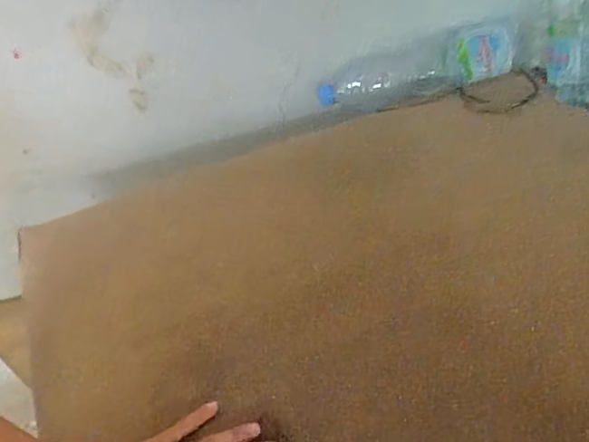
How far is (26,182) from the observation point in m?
0.87

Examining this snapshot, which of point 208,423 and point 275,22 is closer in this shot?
point 208,423

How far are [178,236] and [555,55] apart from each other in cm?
65.0

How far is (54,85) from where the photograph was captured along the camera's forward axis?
2.562ft

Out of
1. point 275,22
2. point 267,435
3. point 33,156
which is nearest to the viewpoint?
point 267,435

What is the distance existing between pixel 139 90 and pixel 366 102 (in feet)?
1.12

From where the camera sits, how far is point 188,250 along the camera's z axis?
37.64 inches

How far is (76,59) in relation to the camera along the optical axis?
0.75 m

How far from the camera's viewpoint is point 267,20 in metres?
0.75

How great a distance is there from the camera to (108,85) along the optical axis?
2.578 feet

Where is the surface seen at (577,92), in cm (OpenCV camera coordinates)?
(41.3, -18.7, 79.1)

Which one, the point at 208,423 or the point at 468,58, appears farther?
the point at 468,58

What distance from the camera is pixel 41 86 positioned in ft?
2.55

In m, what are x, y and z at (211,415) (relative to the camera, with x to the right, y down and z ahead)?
(-0.082, 0.192, 0.536)

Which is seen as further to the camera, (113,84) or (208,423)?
(113,84)

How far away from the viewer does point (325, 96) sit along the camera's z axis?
2.729 ft

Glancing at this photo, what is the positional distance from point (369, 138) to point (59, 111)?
0.47 metres

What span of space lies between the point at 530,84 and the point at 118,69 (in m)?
0.61

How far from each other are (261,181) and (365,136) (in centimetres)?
18.7

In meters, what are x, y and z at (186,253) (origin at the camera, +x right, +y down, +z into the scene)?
(-0.191, 0.057, 0.958)

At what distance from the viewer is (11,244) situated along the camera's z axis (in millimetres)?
922

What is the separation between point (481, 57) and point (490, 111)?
0.265 ft

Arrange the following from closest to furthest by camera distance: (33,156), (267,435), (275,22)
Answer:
(267,435) → (275,22) → (33,156)
